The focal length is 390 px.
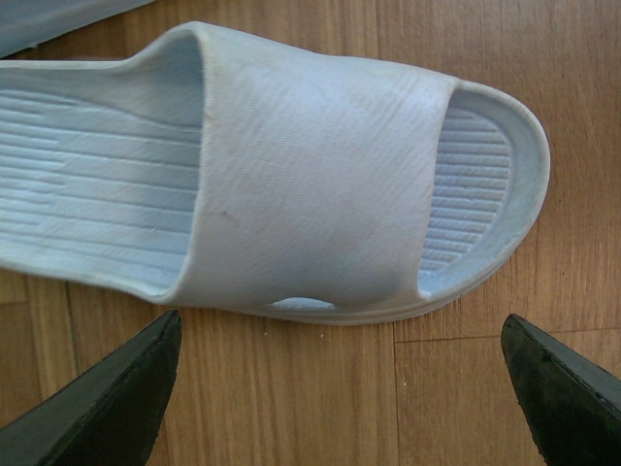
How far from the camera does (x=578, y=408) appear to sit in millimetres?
74

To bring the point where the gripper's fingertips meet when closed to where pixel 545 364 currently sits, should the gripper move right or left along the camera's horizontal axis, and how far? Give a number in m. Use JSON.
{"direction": "right", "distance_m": 0.043}

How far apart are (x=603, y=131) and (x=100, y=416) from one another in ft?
0.660

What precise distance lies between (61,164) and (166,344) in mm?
108

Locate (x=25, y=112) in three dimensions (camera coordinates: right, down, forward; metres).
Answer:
(-0.111, -0.049, 0.149)

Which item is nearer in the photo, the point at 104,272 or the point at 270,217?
the point at 270,217

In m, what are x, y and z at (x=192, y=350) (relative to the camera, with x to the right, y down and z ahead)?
(-0.050, 0.048, 0.162)

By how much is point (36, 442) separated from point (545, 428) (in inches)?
3.79

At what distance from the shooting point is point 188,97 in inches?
5.94

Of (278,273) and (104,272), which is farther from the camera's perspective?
(104,272)

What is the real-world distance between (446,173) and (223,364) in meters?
0.120

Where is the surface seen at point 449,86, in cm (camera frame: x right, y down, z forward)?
(4.7, -5.1, 13.0)

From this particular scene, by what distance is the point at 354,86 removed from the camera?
0.384ft

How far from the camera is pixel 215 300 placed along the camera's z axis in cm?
12.4

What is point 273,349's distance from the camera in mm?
164

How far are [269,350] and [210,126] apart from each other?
99 millimetres

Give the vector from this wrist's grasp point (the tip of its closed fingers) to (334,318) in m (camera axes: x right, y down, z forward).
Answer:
(0.002, 0.010, 0.054)

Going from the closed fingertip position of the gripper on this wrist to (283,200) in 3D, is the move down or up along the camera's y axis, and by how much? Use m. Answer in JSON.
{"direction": "up", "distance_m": 0.033}

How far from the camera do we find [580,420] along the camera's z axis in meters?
0.074

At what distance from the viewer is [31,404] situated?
0.161 metres

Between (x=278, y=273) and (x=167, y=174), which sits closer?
(x=278, y=273)

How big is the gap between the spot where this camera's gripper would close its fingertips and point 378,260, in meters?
0.033

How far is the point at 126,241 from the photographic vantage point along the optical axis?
0.156 m

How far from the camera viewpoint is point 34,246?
0.503 feet

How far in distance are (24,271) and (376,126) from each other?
0.477 feet
